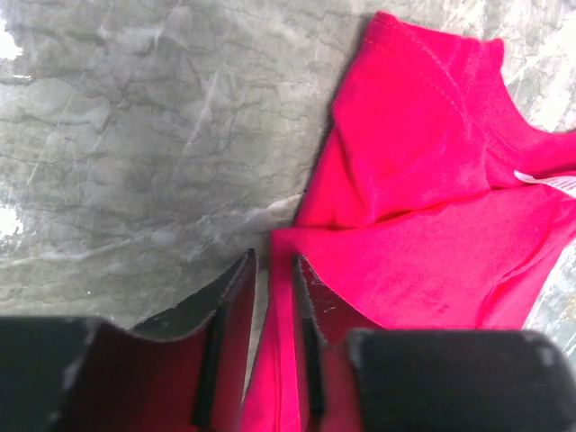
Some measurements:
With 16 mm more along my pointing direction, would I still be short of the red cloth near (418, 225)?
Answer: Yes.
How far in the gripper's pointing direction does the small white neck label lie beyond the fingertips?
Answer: 61 mm.
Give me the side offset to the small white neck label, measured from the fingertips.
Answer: Right: 162 mm.
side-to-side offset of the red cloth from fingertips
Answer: Right: 71 mm.
